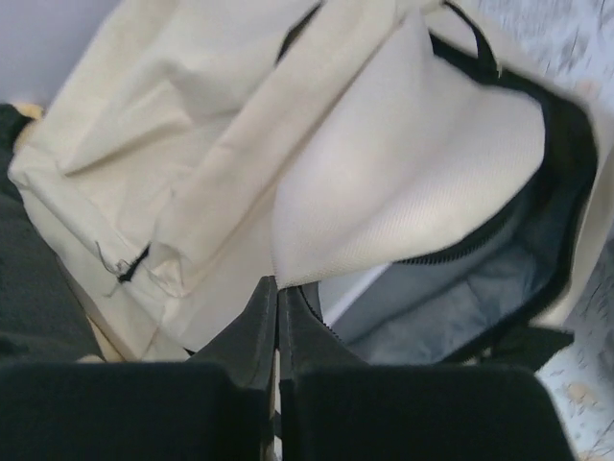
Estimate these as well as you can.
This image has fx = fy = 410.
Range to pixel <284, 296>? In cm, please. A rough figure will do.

12 centimeters

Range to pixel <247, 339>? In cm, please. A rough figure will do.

9 centimeters

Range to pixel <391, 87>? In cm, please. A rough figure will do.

19 centimeters

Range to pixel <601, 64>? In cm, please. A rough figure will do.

32 centimeters

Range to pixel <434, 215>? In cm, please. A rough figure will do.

15 centimeters

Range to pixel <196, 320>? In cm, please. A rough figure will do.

27 centimeters

